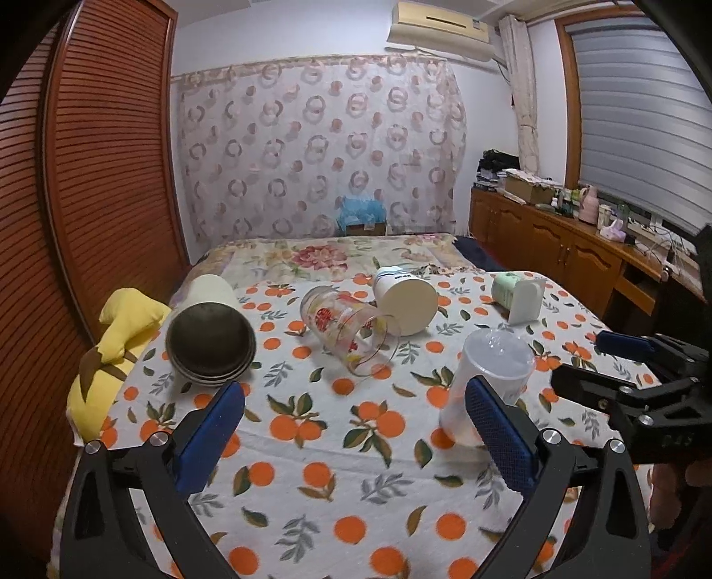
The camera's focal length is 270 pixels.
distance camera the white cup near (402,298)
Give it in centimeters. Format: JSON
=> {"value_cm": 29.6}
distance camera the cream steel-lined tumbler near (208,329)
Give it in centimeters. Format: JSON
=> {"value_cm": 26.9}
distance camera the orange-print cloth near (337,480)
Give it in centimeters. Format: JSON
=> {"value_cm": 16.9}
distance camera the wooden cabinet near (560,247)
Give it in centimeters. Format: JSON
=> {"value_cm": 123.0}
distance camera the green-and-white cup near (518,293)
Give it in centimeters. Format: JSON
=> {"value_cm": 31.3}
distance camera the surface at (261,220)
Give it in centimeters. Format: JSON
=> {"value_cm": 203.4}
